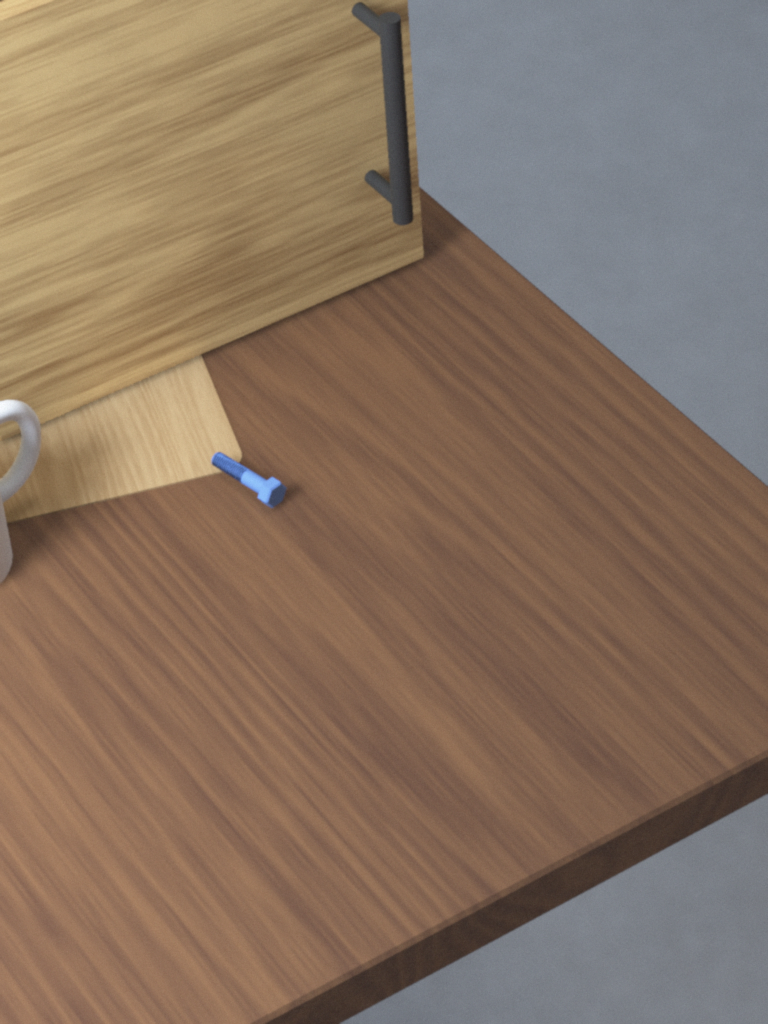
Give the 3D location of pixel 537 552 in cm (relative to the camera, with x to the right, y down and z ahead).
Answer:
(7.4, 1.9, 145.3)

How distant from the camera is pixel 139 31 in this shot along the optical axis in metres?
1.439

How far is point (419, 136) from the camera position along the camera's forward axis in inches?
128.64

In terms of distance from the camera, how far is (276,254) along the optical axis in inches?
61.70

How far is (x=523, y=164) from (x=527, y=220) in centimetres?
10.1

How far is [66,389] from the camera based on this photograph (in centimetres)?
153.8

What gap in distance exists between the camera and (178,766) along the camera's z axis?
1361 mm

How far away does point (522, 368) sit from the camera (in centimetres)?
155.8

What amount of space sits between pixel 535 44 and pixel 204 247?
191.1 centimetres

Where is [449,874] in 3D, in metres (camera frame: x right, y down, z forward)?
(0.028, 0.156, 1.303)

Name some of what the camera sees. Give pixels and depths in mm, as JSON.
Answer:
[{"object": "bolt", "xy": [252, 480], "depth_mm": 1489}]

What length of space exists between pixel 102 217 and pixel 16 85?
0.097 m

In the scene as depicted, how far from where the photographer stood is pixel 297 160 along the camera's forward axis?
5.050 ft

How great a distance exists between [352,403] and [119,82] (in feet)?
0.690

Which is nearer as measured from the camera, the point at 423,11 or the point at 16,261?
the point at 16,261

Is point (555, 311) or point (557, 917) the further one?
point (557, 917)

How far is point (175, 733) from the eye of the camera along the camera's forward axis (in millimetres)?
1376
